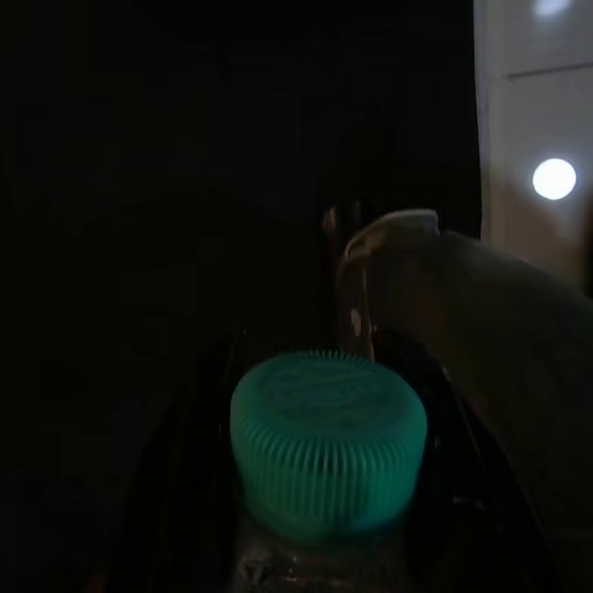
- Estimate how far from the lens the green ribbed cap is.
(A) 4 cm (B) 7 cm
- B
